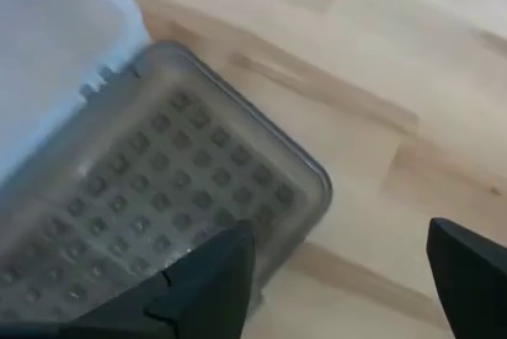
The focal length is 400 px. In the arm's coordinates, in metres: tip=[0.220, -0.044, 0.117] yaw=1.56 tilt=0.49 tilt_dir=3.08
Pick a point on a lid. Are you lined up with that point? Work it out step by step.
Lid: at (131, 217)
Where the gripper would land: (325, 233)
Error right in the picture ≈ -0.113 m
Error up in the picture ≈ 0.010 m
Picture right, in the arm's axes = (cos(yaw), sin(yaw)) = (cos(1.56), sin(1.56)) = (0.011, 1.000)
Picture up, in the arm's axes = (-sin(yaw), cos(yaw)) = (-1.000, 0.011)
Move = error right × picture right + error up × picture up = -0.113 × (0.011, 1.000) + 0.010 × (-1.000, 0.011) = (-0.011, -0.113) m
Target = tip + move = (0.220, -0.044) + (-0.011, -0.113) = (0.209, -0.157) m
Distance to move = √((-0.011)² + (-0.113)²) = 0.114 m
Lined up (within 0.02 m)? 0.114 ≥ 0.02, so no
